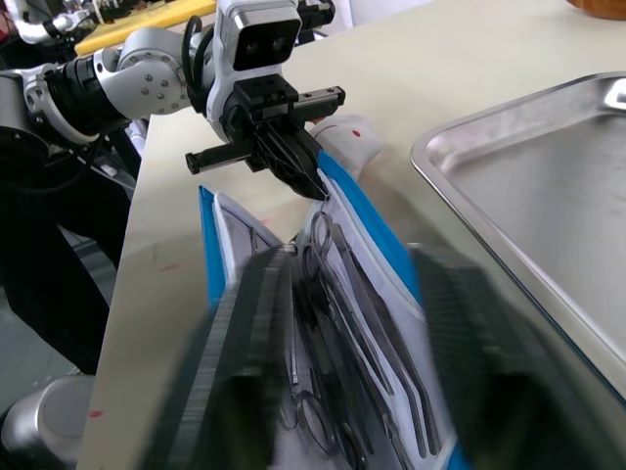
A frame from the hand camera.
point (455, 303) depth value:
3 inches.
sensor-to-point (52, 129) distance:
12 inches.
point (52, 129) / point (250, 128) distance:
7 inches.
point (86, 117) camera depth:
12 inches.
point (149, 182)/point (250, 128) closer to camera:
Point (250, 128).
